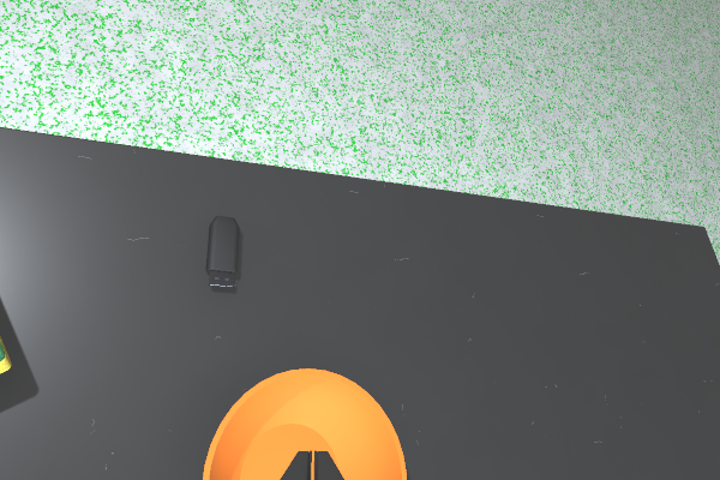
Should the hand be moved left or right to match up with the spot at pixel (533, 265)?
right
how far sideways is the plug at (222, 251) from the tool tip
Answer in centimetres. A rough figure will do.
left: 6 centimetres
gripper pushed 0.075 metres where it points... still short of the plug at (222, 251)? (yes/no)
yes
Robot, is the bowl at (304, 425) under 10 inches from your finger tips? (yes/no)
yes
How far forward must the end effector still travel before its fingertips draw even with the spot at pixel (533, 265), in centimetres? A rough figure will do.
roughly 28 centimetres
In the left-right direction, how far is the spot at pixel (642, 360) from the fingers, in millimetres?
right: 271 millimetres
